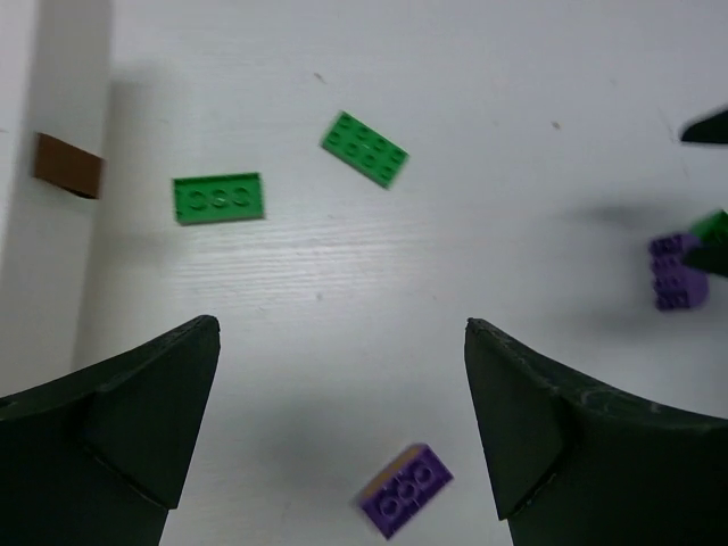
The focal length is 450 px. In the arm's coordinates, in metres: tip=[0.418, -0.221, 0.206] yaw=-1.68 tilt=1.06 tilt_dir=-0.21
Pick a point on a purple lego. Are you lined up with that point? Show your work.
Purple lego: pixel (405, 486)
Where the gripper would land if it went straight down: (306, 341)
Gap right in the picture ≈ 0.069 m
Gap up in the picture ≈ -0.101 m
Picture right, in the arm's axes = (cos(yaw), sin(yaw)) = (cos(-1.68), sin(-1.68)) = (-0.109, -0.994)
Picture up, in the arm's axes = (-sin(yaw), cos(yaw)) = (0.994, -0.109)
Move = gap right × picture right + gap up × picture up = 0.069 × (-0.109, -0.994) + (-0.101) × (0.994, -0.109) = (-0.108, -0.058) m
Target = tip + move = (0.418, -0.221) + (-0.108, -0.058) = (0.310, -0.279) m
Length of the move = √((-0.108)² + (-0.058)²) = 0.123 m
Lined up (within 0.02 m)? 0.123 ≥ 0.02, so no
